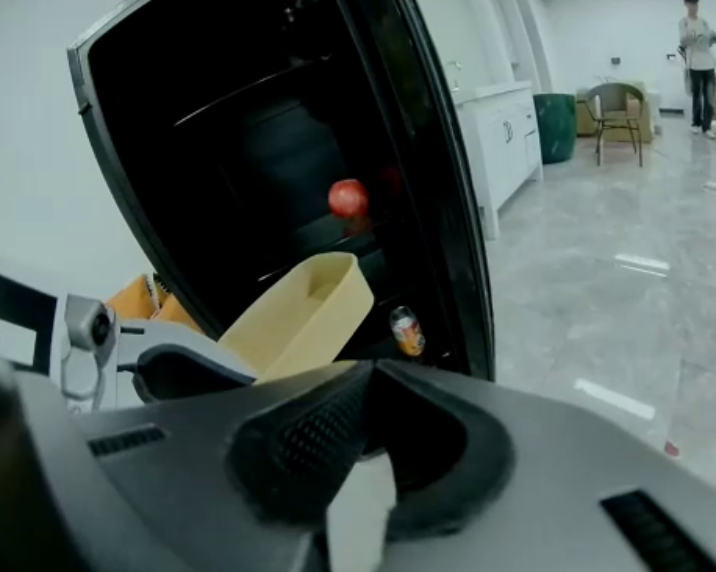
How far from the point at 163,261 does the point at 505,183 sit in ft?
4.914

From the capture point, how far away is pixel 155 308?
72.1cm

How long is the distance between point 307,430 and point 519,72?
416.2cm

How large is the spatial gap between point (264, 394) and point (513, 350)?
2.754ft

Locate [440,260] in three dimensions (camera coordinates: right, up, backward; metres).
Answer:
(0.114, 0.034, -0.314)

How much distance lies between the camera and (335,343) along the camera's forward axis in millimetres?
194

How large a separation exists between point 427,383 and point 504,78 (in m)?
3.216

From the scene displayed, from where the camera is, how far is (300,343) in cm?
17.0

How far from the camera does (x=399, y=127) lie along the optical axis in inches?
8.70

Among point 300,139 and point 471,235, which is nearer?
point 471,235

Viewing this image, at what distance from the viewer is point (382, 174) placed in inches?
12.85

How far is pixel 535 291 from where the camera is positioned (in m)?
0.818

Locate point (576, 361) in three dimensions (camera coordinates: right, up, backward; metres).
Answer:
(0.652, -0.259, -0.555)

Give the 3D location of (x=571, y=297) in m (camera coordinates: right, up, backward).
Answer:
(0.805, -0.075, -0.712)

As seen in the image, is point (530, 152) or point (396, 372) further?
point (530, 152)

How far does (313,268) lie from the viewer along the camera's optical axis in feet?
0.922

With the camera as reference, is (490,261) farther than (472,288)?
Yes

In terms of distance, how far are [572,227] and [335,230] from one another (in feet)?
4.197

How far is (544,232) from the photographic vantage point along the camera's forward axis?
1.035 m

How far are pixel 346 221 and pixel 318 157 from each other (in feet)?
0.622

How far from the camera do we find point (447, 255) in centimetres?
29.0

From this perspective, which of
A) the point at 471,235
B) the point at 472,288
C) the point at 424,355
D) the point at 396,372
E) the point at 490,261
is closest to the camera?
the point at 396,372

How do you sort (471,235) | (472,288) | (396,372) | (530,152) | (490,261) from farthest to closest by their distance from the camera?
1. (530,152)
2. (490,261)
3. (472,288)
4. (471,235)
5. (396,372)
